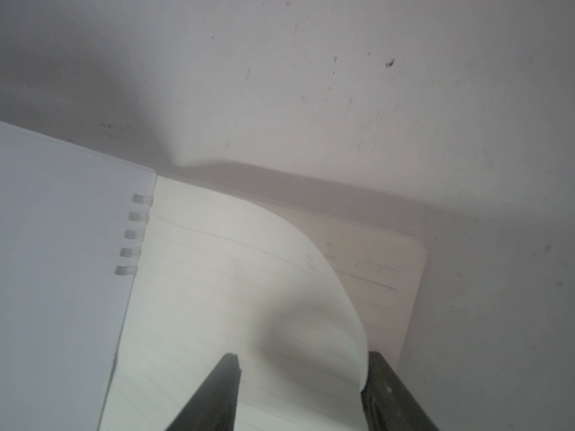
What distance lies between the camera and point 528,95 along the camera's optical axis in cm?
9.6

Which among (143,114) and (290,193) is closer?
(290,193)

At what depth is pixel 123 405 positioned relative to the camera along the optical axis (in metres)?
0.129

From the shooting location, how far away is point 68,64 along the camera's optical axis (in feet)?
0.541

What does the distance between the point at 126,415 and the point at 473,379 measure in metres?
0.171

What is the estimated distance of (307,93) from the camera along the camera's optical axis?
11.7cm

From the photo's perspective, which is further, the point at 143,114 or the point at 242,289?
the point at 143,114

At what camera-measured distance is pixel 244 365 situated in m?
0.113

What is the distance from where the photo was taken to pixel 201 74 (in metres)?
0.133

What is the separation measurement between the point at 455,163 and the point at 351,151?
0.040 m

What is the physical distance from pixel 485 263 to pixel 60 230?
0.569ft

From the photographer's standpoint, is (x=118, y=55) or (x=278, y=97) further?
(x=118, y=55)

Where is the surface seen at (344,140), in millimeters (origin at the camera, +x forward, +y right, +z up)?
(111, 25, 31)

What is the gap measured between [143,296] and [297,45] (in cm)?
14.7

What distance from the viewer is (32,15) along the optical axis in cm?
18.2

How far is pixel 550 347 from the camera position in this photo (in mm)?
90

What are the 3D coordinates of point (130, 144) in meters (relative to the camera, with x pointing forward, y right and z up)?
(0.143, -0.097, 0.040)

